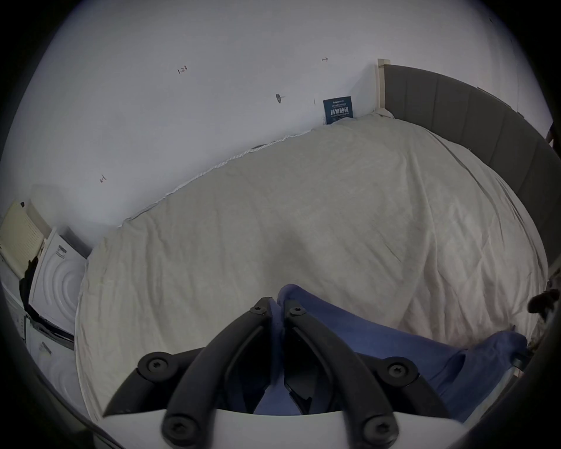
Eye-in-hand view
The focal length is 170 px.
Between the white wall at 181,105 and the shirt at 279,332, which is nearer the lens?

shirt

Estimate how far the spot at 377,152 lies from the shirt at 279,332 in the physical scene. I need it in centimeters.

56

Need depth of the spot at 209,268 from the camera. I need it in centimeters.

33

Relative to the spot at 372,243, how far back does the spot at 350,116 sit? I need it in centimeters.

47

